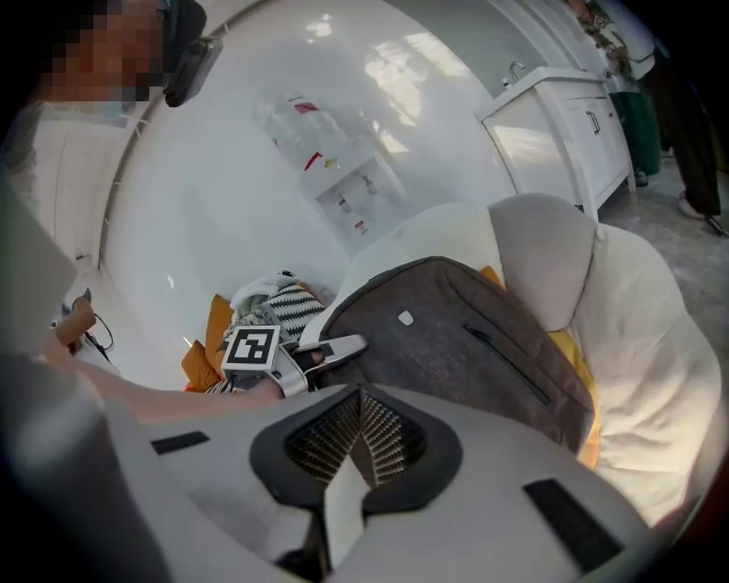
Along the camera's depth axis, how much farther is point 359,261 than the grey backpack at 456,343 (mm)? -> Approx. 254 millimetres.
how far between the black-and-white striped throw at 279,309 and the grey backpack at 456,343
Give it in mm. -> Approx. 599 millimetres.
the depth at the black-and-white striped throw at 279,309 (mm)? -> Approx. 617 millimetres.
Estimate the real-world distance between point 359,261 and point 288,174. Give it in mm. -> Approx. 700 millimetres.
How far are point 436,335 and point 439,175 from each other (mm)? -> Approx. 892 millimetres.
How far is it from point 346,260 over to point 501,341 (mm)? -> Approx. 817 millimetres.
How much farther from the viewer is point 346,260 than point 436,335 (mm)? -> Approx. 678 millimetres.
